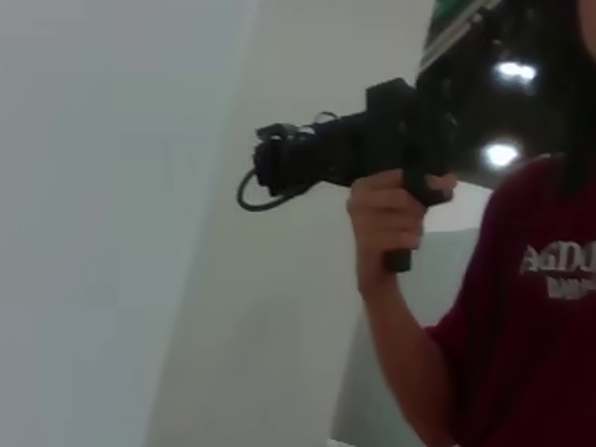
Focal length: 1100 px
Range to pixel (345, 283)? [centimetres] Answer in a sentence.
The depth of pixel (345, 283) is 204.1 centimetres.

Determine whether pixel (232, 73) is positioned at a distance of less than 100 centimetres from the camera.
yes

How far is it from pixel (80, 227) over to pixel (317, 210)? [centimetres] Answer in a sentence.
Measured in 3D, the distance from pixel (80, 227) to pixel (317, 210) is 127.5 centimetres.

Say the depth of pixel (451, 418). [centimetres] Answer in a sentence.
Pixel (451, 418) sits 118.4 centimetres from the camera.

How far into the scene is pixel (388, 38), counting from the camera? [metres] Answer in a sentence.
The z-distance from the camera to pixel (388, 38) is 2.126 metres.

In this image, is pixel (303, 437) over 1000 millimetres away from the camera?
yes

